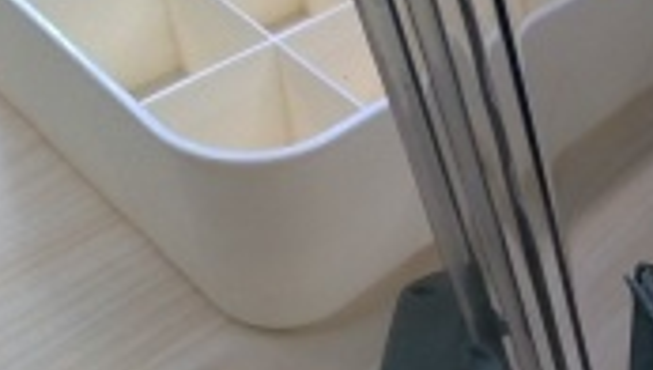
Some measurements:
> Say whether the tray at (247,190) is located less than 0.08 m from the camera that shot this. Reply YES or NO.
NO
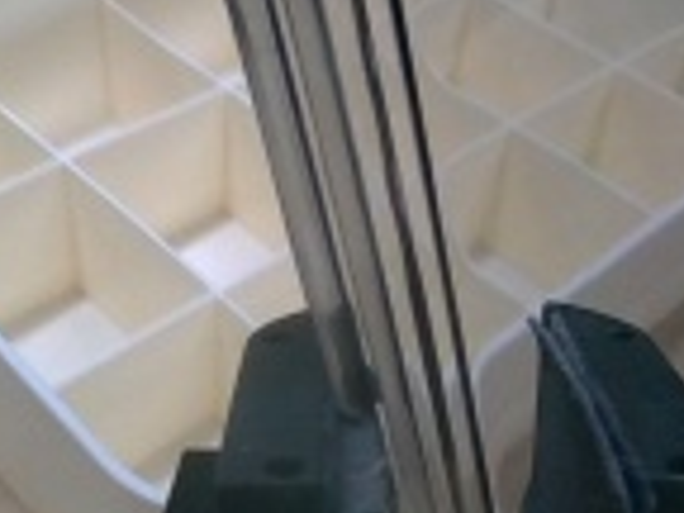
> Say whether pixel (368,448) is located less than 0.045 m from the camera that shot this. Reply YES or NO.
NO
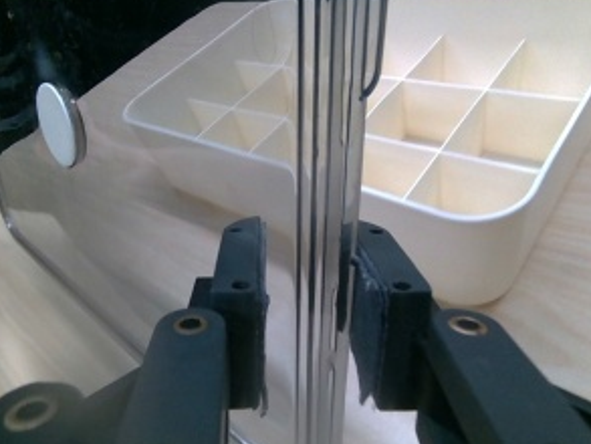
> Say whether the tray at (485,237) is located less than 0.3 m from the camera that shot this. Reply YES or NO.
YES
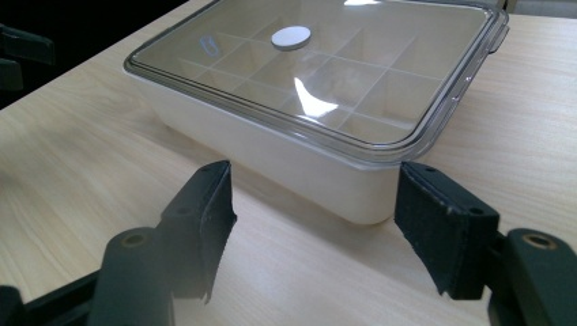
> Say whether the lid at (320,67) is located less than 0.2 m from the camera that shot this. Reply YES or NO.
NO
